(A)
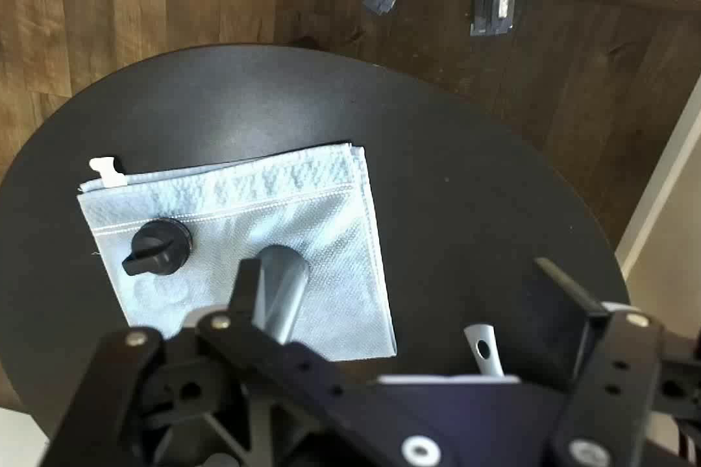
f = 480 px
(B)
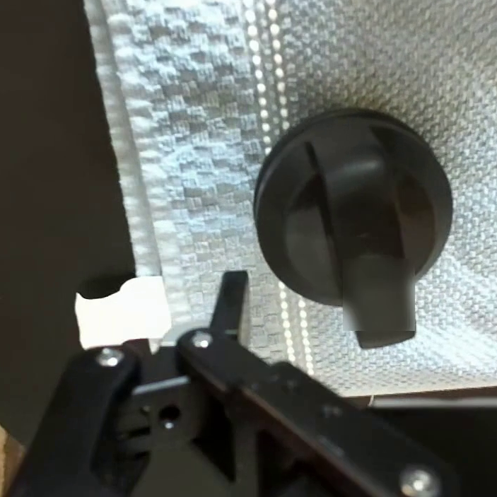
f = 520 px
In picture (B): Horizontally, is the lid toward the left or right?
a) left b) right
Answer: b
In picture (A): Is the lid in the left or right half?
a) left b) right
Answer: a
